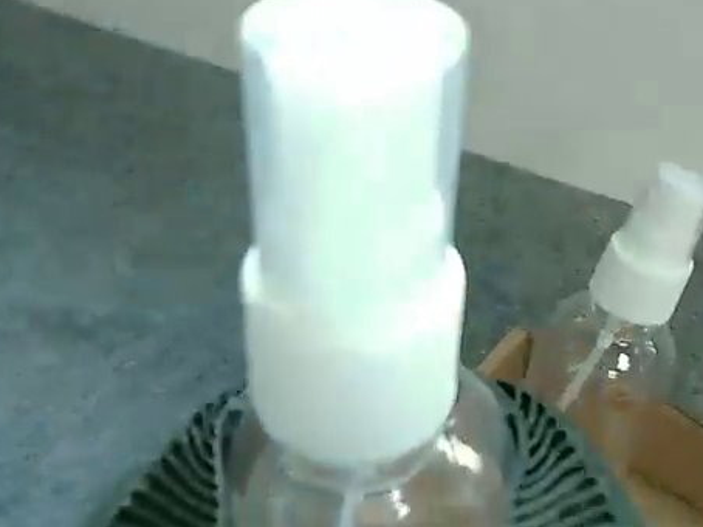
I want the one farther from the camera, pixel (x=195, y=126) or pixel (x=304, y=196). pixel (x=195, y=126)
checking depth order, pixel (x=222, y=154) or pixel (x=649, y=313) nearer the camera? pixel (x=649, y=313)
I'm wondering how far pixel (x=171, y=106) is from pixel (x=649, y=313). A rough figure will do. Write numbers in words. thirty-four centimetres
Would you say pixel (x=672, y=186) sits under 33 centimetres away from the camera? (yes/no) yes
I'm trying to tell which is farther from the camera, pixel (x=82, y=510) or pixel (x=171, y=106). pixel (x=171, y=106)
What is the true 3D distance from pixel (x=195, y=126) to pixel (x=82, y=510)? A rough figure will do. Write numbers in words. twenty-four centimetres
